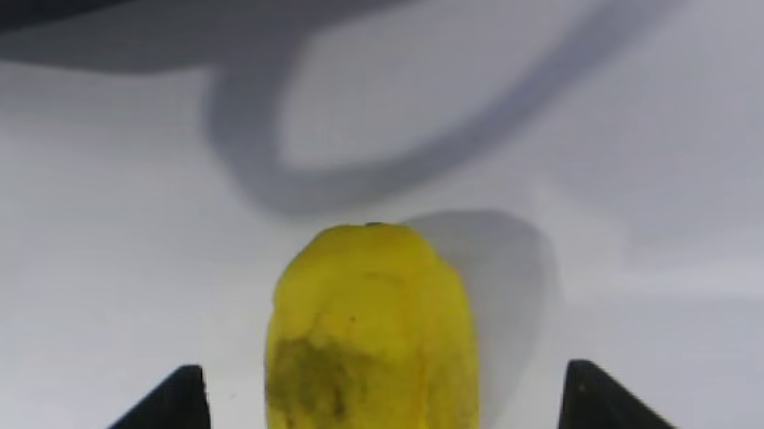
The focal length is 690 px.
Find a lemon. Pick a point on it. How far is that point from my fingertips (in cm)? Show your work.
Where the fingertips would meet: at (379, 410), depth ~ 12.1 cm
Lemon: at (372, 353), depth ~ 13.0 cm
Forward = object depth - fingertip depth = 13.0 - 12.1 = 0.9 cm
Right of the fingertips ~ -0.1 cm
Down from the fingertips ~ -0.9 cm
Total distance = sqrt(forward**2 + right**2 + down**2) = sqrt(0.9**2 + (-0.1)**2 + (-0.9)**2) = 1.3 cm
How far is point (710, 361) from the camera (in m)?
0.17
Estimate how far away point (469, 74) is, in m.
0.17
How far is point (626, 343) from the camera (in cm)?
16.8
